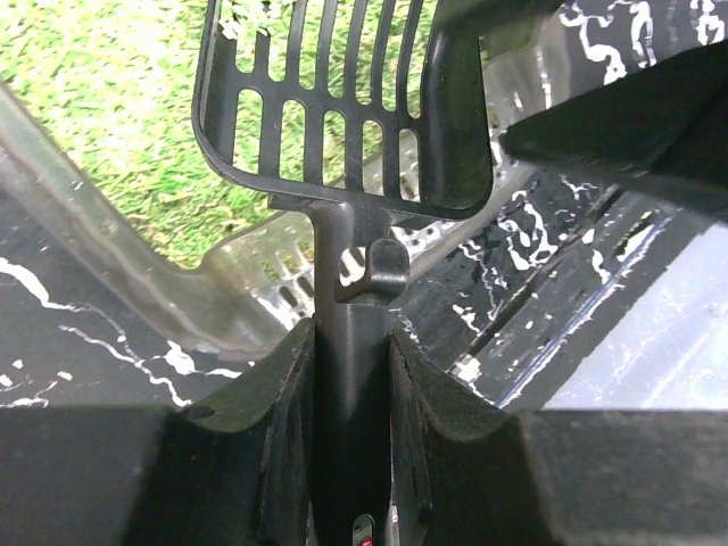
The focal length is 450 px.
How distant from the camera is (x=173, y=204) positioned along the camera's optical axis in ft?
0.747

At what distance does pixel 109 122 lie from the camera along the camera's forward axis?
209 millimetres

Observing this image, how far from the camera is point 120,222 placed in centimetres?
16.7

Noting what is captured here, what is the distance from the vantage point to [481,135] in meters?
0.154

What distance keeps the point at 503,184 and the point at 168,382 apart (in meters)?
0.277

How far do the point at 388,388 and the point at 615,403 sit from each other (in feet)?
1.621

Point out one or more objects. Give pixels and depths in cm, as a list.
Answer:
- litter [104,102]: 20.7 cm

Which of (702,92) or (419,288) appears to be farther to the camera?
(419,288)

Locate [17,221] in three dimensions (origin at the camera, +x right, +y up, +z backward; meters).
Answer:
(-0.173, 0.028, -0.225)

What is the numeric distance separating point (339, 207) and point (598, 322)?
405 millimetres

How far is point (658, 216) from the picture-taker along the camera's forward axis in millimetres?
428

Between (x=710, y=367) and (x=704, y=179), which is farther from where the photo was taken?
(x=710, y=367)

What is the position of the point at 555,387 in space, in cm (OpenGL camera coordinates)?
(20.2, -11.3, -44.9)

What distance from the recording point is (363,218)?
12.8 centimetres

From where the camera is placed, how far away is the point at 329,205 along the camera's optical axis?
0.128 meters

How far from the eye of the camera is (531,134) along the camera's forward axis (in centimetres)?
15.9

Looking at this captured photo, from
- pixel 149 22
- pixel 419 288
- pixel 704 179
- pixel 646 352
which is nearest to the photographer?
pixel 704 179

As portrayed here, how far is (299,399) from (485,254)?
0.284 meters
